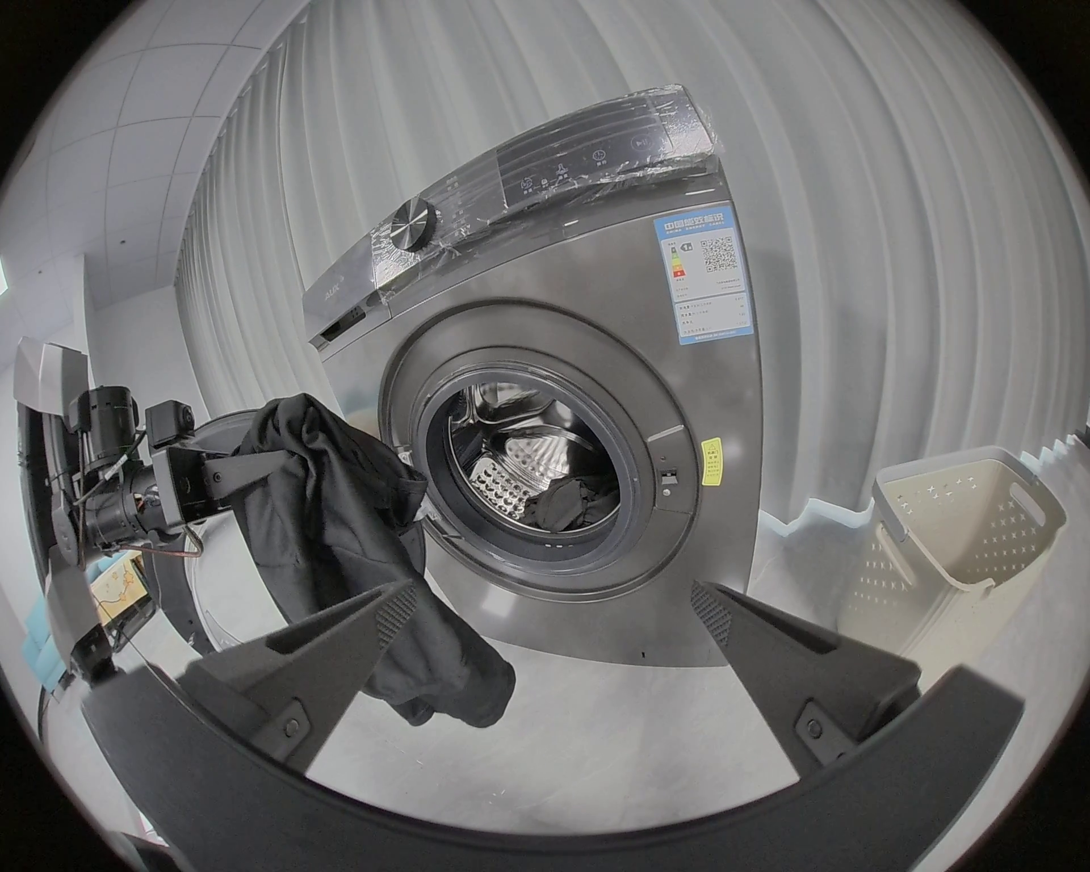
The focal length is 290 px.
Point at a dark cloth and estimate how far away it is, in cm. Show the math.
Position in the image: (573, 504)
Endpoints: (566, 477), (575, 529)
Size in pixels = √((575 - 566)² + (529 - 477)²) = 53 px
True size ≈ 8.8 cm
Distance = focal length × true size / size in pixels = 290 × 8.8 / 53 = 48.2 cm
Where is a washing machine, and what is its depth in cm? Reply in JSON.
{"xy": [546, 325], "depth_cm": 27.9}
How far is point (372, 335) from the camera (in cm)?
34.6
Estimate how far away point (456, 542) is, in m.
0.49
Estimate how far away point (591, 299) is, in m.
0.25
